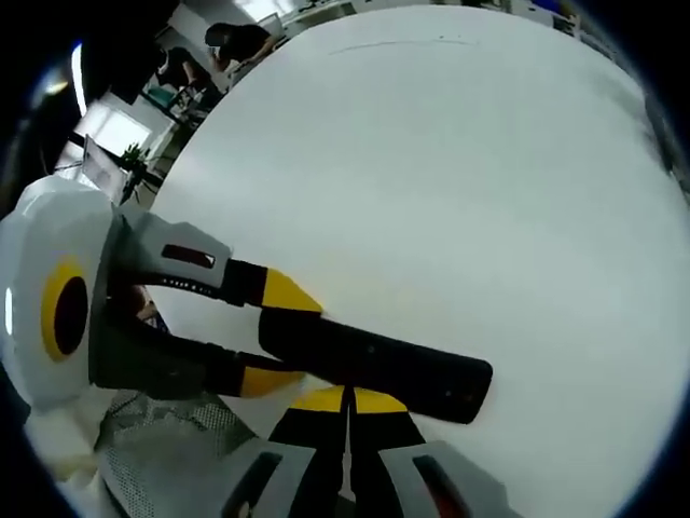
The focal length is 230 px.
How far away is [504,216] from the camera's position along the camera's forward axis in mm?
118

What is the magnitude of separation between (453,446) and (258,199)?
268 mm

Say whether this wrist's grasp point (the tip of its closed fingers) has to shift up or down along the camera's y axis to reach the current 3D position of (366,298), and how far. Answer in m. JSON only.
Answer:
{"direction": "up", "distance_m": 0.042}

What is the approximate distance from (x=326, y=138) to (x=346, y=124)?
26 mm

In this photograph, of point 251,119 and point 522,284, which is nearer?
point 522,284

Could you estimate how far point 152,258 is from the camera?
0.076 meters

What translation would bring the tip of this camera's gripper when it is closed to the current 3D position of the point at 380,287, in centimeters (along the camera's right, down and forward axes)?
(0.9, -4.9, 1.4)

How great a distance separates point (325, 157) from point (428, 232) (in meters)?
0.125

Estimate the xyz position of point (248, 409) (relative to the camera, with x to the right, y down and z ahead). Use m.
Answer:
(-0.084, 0.112, 0.157)

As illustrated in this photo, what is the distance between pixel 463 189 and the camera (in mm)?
134

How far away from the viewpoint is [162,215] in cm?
37.6

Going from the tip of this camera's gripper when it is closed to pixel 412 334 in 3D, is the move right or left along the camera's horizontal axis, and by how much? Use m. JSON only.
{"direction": "right", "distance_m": 0.027}

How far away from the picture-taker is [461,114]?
14.7 cm

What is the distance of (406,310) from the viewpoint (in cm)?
13.1

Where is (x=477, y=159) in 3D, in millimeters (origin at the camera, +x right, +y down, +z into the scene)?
(98, -89, 134)

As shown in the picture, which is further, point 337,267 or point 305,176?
point 305,176

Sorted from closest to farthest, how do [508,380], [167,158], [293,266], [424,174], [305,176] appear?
[508,380]
[424,174]
[293,266]
[305,176]
[167,158]

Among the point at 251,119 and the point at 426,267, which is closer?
the point at 426,267

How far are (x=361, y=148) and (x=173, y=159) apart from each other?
78.97 inches

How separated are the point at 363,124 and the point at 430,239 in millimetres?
140

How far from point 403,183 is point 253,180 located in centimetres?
17.4

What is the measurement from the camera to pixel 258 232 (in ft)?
0.660

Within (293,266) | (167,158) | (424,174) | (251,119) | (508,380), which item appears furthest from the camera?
(167,158)

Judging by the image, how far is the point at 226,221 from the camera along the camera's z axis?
23.2 centimetres

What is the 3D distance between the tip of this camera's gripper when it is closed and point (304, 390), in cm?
4.9

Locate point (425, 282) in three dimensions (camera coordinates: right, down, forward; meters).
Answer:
(0.047, 0.003, 0.131)

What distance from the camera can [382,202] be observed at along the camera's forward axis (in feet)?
0.512
